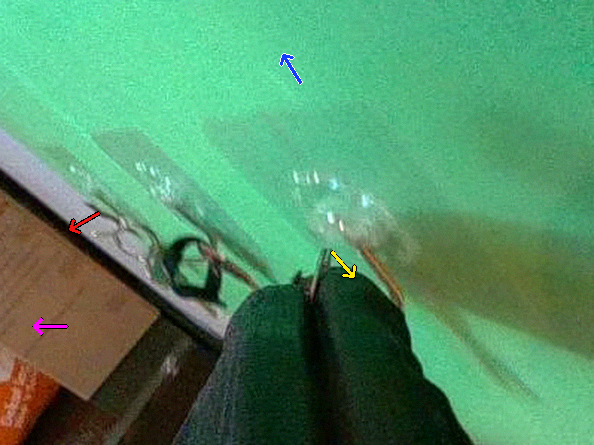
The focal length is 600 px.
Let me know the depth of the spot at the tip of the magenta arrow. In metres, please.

0.818 m

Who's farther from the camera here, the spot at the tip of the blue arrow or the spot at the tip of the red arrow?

The spot at the tip of the red arrow

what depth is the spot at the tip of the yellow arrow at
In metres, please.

0.094 m

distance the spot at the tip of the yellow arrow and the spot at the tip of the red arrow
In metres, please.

0.800 m

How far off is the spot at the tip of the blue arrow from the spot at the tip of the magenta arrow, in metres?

0.839 m

